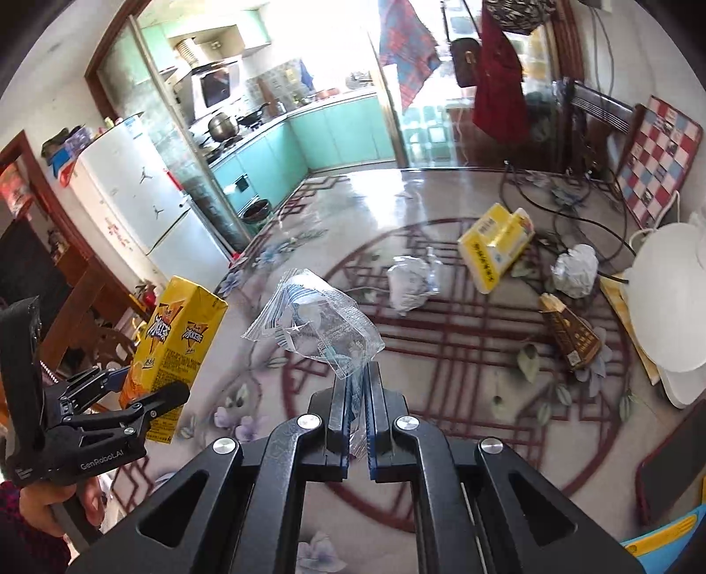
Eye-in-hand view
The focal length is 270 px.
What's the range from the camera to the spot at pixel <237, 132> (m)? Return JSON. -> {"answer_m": 2.04}
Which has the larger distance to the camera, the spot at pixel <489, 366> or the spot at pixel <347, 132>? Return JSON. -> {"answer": "spot at pixel <347, 132>"}
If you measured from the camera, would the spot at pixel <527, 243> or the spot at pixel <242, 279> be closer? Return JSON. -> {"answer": "spot at pixel <527, 243>"}
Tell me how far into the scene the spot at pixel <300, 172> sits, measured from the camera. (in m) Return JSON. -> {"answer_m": 2.70}
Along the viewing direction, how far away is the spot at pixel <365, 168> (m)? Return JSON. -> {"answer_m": 2.51}
